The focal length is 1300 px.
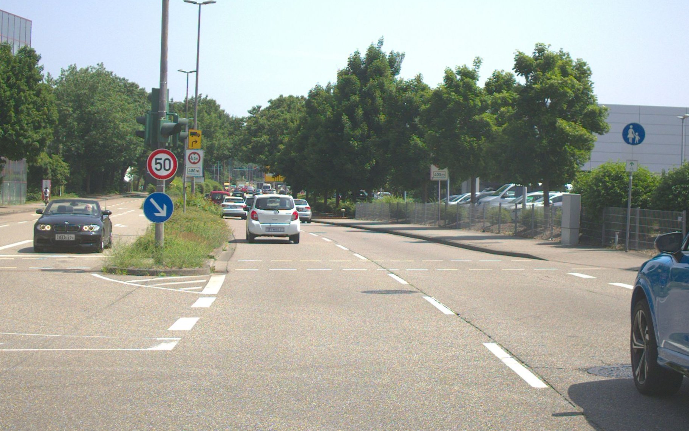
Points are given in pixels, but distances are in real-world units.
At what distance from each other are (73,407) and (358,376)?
250 centimetres

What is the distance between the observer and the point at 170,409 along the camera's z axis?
8.91 m

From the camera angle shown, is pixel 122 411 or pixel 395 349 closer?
pixel 122 411

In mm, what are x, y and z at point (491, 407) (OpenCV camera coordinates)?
(1030, 1336, 9144)

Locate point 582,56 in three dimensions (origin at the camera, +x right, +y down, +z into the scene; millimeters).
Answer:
(8319, -5497, 45377)

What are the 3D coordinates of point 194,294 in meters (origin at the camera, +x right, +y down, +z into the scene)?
(-2.20, 1.15, 19.14)

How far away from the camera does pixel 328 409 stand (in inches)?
351

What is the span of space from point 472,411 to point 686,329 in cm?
155

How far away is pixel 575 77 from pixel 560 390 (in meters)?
33.6

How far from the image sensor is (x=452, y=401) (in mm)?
9350

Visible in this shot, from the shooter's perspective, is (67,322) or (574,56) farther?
(574,56)

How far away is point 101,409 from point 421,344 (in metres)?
4.71

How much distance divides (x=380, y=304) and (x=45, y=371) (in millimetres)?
7334

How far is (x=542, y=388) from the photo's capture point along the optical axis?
9992mm

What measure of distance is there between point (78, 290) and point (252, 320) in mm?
5058

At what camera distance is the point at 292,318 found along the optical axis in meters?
15.4

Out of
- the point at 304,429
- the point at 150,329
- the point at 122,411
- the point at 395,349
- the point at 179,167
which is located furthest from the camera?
the point at 179,167

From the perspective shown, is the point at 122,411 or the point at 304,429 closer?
the point at 304,429

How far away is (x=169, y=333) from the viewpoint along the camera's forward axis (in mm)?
13742

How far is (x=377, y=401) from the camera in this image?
30.5ft

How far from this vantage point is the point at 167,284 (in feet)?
68.1

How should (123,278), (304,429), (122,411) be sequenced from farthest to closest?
(123,278)
(122,411)
(304,429)

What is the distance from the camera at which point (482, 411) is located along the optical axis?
898 cm
